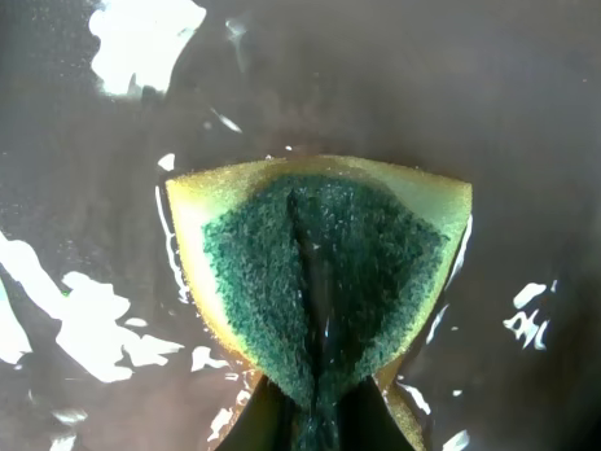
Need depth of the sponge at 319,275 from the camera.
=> 0.076 m or so.
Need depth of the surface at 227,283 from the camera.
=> 0.074 m or so.
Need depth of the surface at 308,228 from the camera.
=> 0.077 m or so.
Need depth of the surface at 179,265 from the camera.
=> 0.088 m or so.
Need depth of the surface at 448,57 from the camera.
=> 0.081 m or so.
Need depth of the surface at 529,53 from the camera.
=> 0.083 m or so.
